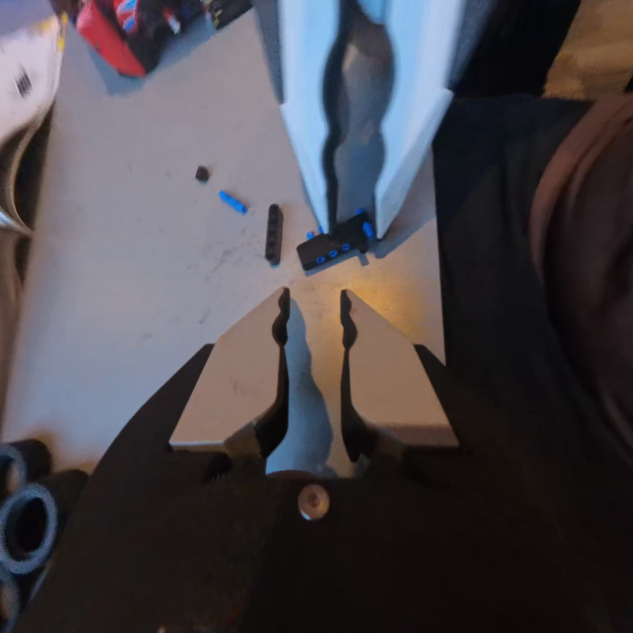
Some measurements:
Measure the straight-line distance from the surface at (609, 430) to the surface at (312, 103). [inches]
~10.8 in
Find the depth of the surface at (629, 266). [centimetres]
15.4 cm from the camera.
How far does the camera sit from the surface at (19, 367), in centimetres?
The depth is 19.5 cm.
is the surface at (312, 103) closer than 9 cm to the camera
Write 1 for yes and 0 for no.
0
